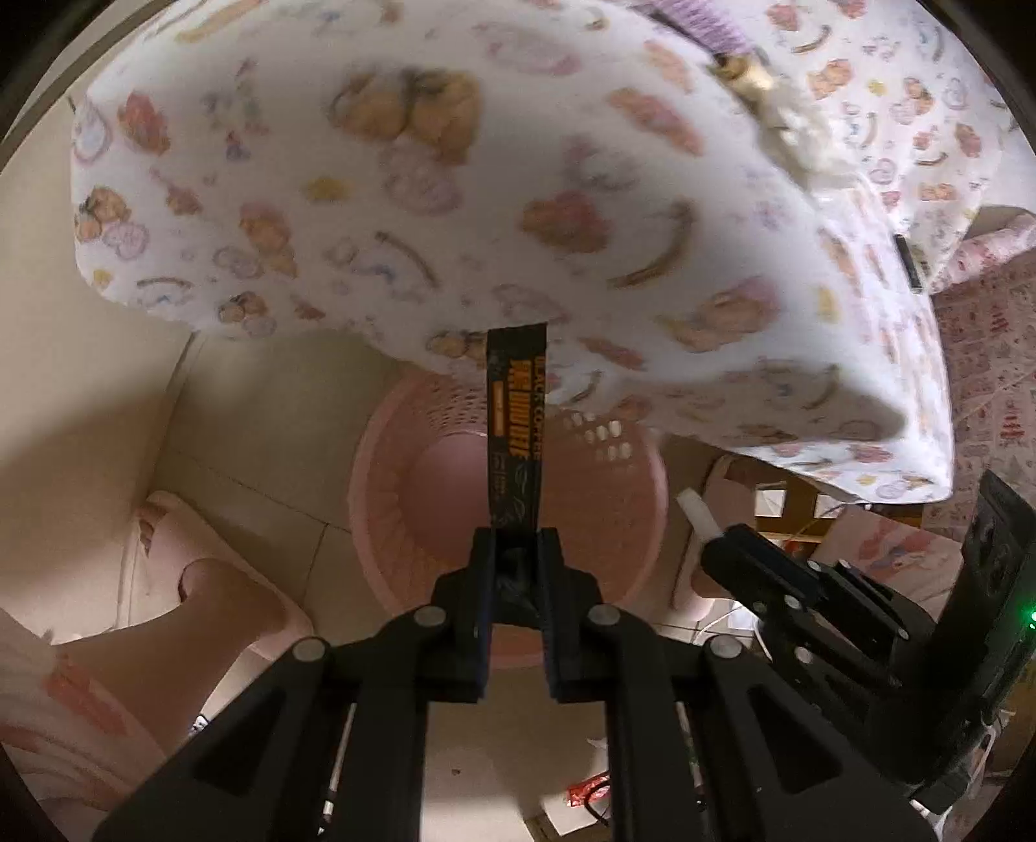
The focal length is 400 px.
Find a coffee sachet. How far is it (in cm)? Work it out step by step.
Pixel: (517, 428)
Opposite edges: (487, 427), (543, 427)
Size in the image = 543 - 487 = 56 px
True size: about 1.7 cm
Distance = focal length * true size / size in the image = 400 * 1.7 / 56 = 12.1 cm
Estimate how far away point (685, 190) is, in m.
0.079
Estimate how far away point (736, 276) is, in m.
0.091
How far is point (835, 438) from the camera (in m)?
0.155
